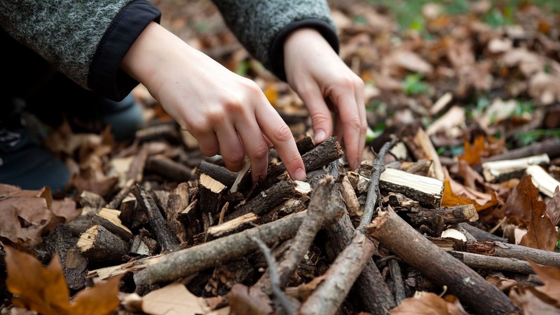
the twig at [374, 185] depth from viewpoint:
17.0 inches
